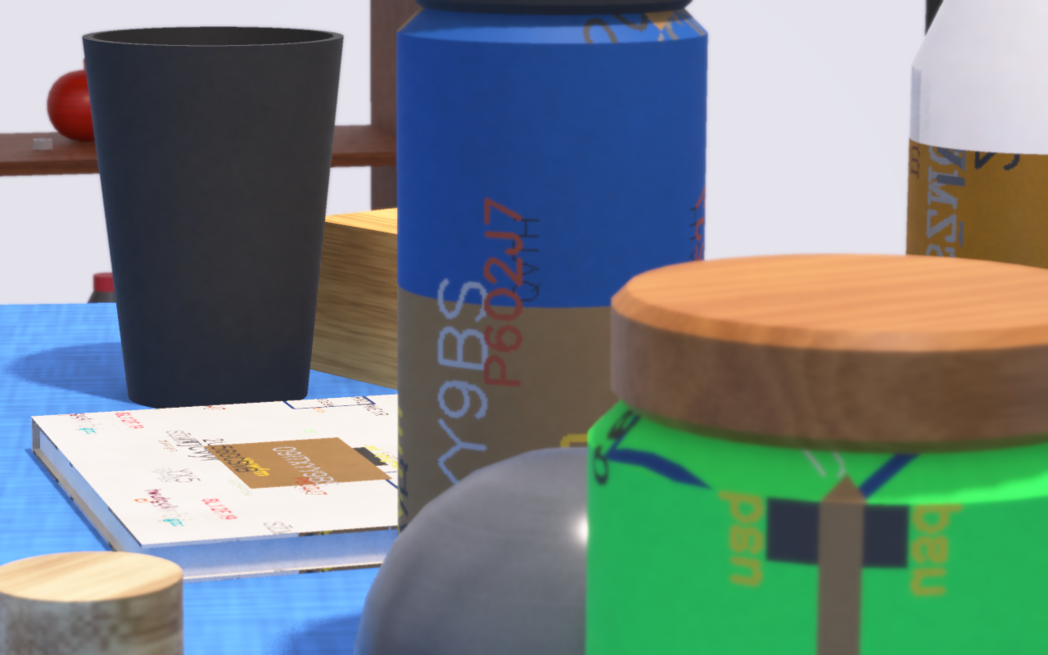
**If you measured straight from the spot at pixel x=332, y=571 to the cup at x=214, y=204 with a ruler, what would you get in mm?**
Roughly 192 millimeters

**When you look at this picture and think about how far things are from the camera, which would you say is nearer, the spot at pixel x=332, y=571 or the cup at x=214, y=204?**
The spot at pixel x=332, y=571

**Let me know the depth of the spot at pixel x=156, y=417. Answer in mm.**
Roughly 812 millimeters

**Quick one: depth of the spot at pixel x=965, y=462 in mm?**
Roughly 358 millimeters

